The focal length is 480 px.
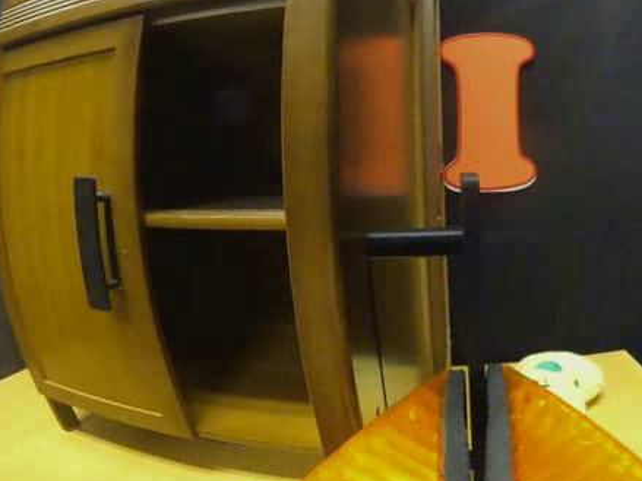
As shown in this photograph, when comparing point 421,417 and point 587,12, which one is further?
point 587,12

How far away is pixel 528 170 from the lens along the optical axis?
79.6cm

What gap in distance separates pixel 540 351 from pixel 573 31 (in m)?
0.743

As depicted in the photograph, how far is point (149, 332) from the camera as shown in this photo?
507mm

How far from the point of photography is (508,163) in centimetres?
80.6

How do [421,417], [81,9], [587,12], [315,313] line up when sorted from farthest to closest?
1. [587,12]
2. [81,9]
3. [315,313]
4. [421,417]

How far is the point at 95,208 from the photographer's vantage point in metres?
0.453

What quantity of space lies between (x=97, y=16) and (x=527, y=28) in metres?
0.746

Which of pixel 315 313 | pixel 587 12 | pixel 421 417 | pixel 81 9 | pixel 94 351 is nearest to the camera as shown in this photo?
pixel 421 417

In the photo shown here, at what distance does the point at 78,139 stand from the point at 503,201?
718 mm

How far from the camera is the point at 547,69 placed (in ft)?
2.447

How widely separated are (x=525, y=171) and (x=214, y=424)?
71.0 cm

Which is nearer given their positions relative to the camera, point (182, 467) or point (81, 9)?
point (81, 9)

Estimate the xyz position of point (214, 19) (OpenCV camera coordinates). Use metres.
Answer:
(-0.123, -0.241, 0.419)

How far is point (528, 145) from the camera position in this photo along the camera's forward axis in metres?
0.787

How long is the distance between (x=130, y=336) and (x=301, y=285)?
0.439 m

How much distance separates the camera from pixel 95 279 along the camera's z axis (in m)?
0.470

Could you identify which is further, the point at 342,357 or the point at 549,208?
the point at 549,208

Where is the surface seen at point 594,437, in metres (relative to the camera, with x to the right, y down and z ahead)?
(0.057, 0.055, 0.086)

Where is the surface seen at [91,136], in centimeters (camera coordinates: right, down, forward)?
(-26.3, -11.4, 46.7)

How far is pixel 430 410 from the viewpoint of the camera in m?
0.116

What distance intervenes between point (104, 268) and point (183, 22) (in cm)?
30.5

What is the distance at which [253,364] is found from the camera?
688 millimetres
